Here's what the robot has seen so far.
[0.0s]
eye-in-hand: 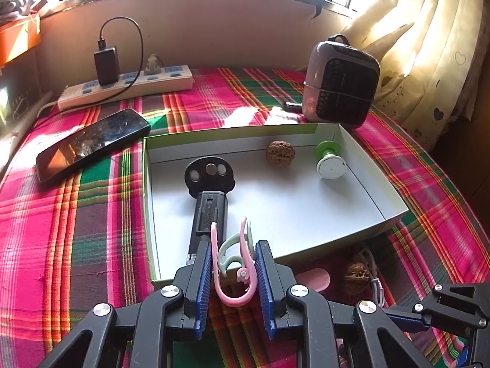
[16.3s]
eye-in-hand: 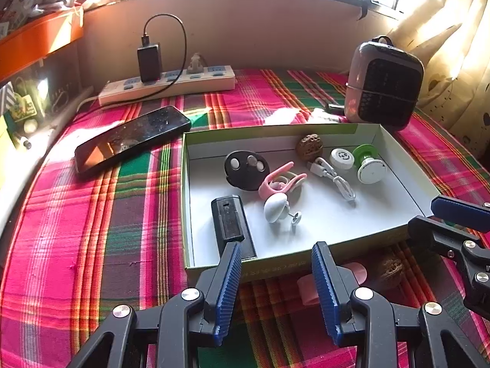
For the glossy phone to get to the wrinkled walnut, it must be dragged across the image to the right.
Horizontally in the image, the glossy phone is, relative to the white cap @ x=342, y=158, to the left.
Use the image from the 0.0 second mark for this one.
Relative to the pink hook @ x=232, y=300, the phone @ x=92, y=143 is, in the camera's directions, 17.4 cm left, 11.2 cm up and 13.7 cm forward.
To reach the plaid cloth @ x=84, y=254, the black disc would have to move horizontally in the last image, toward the left.
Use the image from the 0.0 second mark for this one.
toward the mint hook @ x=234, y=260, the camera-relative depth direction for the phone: closer
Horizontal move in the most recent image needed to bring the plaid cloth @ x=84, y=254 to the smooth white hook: right.
